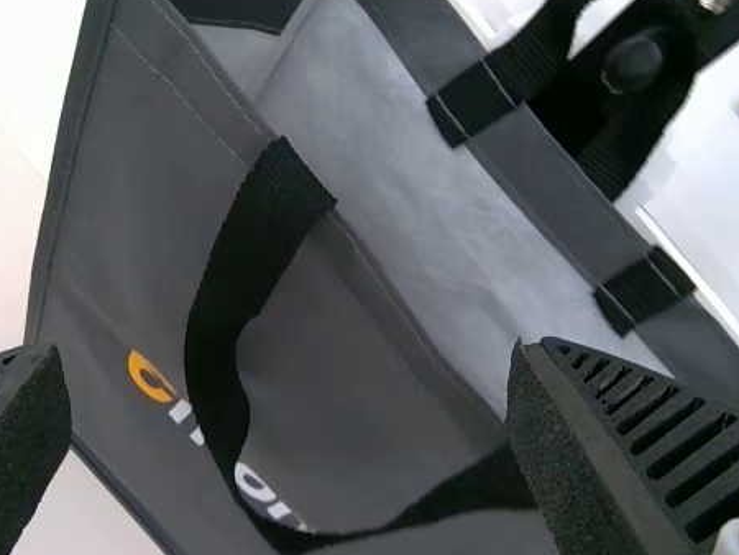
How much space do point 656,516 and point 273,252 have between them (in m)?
0.159

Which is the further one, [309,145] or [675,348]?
[309,145]

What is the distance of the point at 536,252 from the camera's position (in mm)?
307

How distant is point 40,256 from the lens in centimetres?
33.5

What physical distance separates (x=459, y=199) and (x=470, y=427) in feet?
0.435

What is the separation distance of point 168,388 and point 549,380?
0.284 metres

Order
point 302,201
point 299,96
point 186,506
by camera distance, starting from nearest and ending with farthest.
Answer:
point 302,201 < point 299,96 < point 186,506

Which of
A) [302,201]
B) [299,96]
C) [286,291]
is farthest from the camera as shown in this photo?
[299,96]

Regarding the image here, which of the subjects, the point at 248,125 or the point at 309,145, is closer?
the point at 248,125

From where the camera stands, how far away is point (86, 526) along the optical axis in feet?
1.536

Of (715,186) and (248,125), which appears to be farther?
(715,186)

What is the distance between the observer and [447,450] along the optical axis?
0.752ft

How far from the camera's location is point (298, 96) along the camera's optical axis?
33.4 centimetres

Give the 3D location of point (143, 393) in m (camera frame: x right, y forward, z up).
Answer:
(-0.130, 0.362, -0.067)

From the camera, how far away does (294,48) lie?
0.320 meters

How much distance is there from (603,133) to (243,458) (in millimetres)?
234

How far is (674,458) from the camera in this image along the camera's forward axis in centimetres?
8.2

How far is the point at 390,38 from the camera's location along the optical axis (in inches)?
11.65

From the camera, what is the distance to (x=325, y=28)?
0.307 meters

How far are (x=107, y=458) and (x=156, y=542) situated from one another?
8.4cm

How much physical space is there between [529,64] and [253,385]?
180 mm

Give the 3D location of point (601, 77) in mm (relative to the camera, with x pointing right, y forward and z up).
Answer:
(96, 277, 82)

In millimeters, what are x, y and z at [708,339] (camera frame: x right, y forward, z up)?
(152, 296, -28)
